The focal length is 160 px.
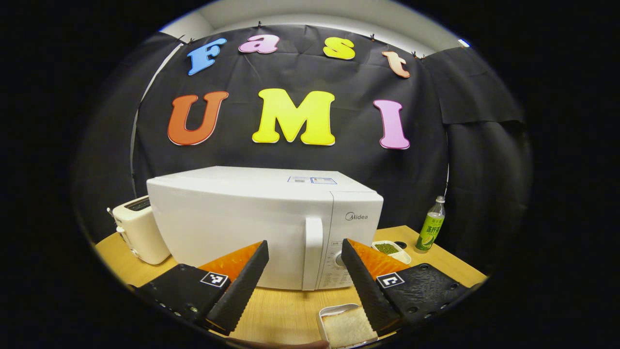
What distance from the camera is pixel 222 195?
170mm

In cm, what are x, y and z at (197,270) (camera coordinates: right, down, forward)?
(-7.5, 7.2, 6.6)

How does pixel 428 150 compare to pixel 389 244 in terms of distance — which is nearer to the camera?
pixel 389 244

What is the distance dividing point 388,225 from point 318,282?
58.0 cm

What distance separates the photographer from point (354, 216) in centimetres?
18.5

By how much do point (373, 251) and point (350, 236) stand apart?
0.252ft

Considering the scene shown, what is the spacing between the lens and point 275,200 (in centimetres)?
17.5

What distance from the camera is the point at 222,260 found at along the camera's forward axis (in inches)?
3.68

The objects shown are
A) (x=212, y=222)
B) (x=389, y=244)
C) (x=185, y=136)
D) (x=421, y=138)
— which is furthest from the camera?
(x=421, y=138)

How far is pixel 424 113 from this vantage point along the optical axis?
62.1 centimetres

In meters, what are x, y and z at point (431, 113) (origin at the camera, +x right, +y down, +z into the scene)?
(0.733, -0.425, 0.621)

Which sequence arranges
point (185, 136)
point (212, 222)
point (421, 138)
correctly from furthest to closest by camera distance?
1. point (421, 138)
2. point (185, 136)
3. point (212, 222)

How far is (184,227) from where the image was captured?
17.4 cm

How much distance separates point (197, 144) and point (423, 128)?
3.632 feet

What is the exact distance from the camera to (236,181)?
218 millimetres

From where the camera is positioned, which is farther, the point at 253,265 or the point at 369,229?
the point at 369,229

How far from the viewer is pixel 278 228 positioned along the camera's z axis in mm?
182

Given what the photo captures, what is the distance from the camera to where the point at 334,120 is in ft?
2.023

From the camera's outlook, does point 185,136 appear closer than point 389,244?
No

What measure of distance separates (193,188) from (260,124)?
0.494m

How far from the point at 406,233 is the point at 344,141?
1.629ft

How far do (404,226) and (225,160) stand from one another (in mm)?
819

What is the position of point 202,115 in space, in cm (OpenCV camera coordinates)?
(-46.7, -31.1, 51.8)
